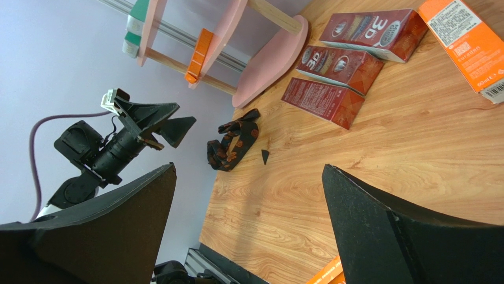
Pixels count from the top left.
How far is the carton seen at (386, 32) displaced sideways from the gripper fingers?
About 19 cm to the right.

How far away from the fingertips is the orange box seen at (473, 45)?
27 cm in a straight line.

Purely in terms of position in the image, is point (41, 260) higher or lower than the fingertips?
Point (41, 260) is lower in the image.

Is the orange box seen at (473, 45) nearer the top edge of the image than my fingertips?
Yes.

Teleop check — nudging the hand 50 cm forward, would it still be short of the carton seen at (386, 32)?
No

